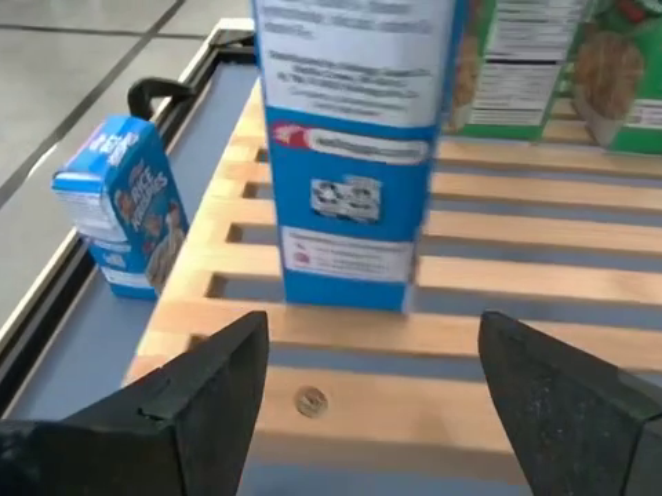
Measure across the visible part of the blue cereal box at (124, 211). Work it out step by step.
Actual span: about 7.8 cm
Endpoints: (82, 236), (174, 183)
Span in the image = sqrt((174 - 82)^2 + (236 - 183)^2) = 106 px
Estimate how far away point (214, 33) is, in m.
0.692
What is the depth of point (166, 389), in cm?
6.7
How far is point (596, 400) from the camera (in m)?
0.065
